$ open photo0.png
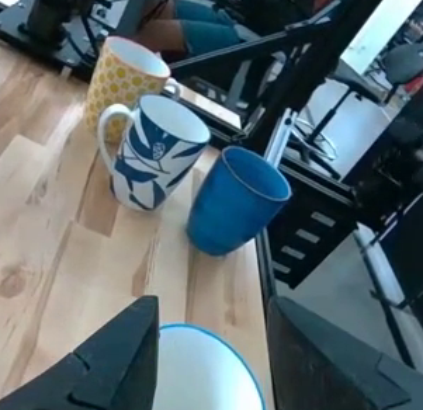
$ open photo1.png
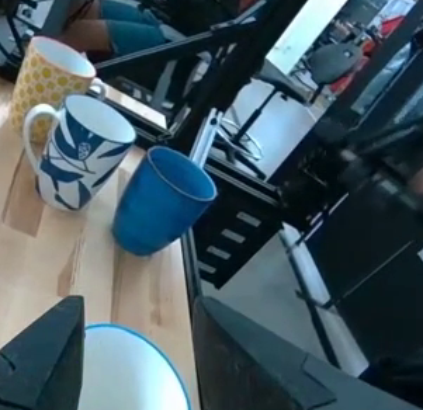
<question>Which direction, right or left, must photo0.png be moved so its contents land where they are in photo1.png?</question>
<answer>Left.</answer>
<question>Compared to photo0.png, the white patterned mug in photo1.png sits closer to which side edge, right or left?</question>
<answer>Left.</answer>
